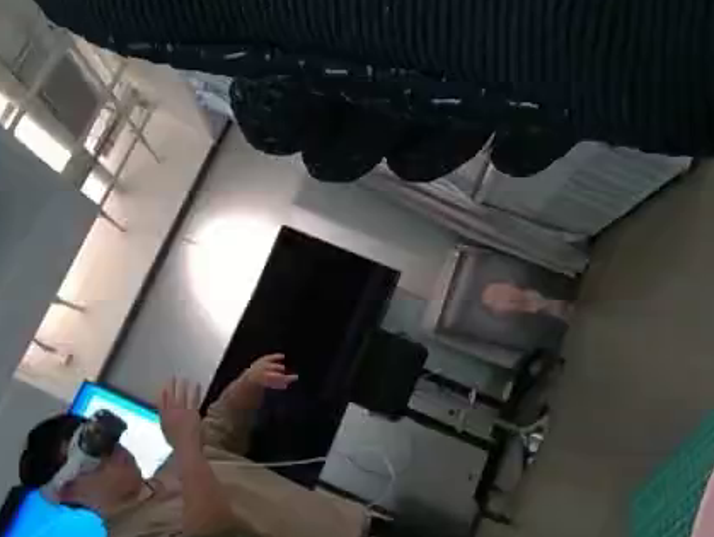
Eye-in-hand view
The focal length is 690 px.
Q1. Tell me the distance from the viewpoint to the spot at (357, 144).
(A) 27.3 cm (B) 12.6 cm
A1. B

Q2. Could you estimate how much farther the person at (195, 517) is from the camera than the spot at (404, 40)?
(A) 93.1 cm (B) 64.2 cm
A2. A

Q3. What's the depth to the spot at (566, 121)?
(A) 28.4 cm (B) 7.4 cm (C) 14.5 cm (D) 3.8 cm
A3. B

Q4. From where this photo was taken, how far away is the spot at (552, 80)?
(A) 2.1 cm (B) 12.9 cm (C) 3.9 cm (D) 7.0 cm
A4. D

Q5. what is distance of the spot at (138, 26) to the camera
(A) 18.0 cm (B) 8.4 cm (C) 38.5 cm
A5. B

Q6. Between the person at (195, 517) and the spot at (254, 41), what's the distance?
(A) 184.1 cm (B) 102.8 cm
A6. B

Q7. Report the depth value at the spot at (254, 41).
(A) 12.3 cm (B) 18.8 cm (C) 8.0 cm (D) 5.2 cm
A7. C

